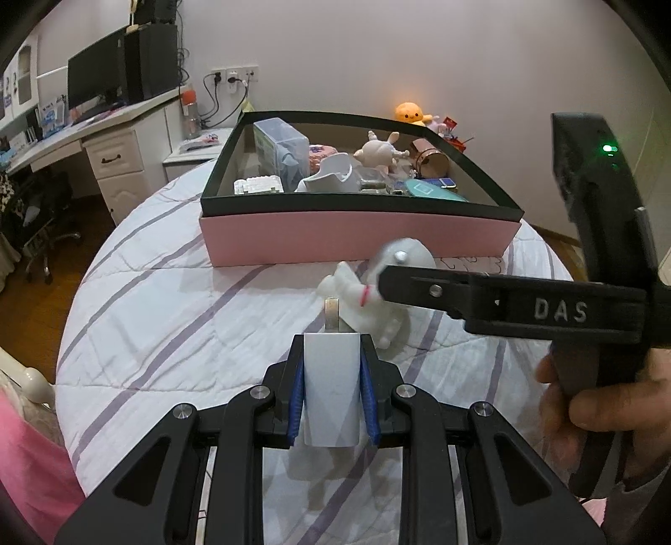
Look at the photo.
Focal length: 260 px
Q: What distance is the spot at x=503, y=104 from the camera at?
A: 993 mm
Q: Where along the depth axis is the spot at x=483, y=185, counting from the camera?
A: 247 mm
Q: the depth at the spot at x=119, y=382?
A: 109 mm
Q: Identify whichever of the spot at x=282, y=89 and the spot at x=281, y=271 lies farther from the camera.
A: the spot at x=282, y=89
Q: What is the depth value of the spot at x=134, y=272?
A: 166 mm
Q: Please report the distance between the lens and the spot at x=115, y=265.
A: 167 mm
